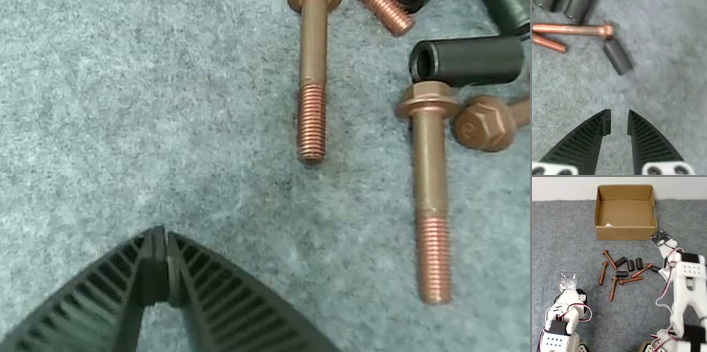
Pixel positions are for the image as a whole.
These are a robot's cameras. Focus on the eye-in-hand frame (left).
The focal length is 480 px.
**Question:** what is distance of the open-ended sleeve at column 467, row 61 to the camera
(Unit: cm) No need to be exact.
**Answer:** 17

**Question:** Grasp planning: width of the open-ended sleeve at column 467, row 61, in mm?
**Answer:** 16

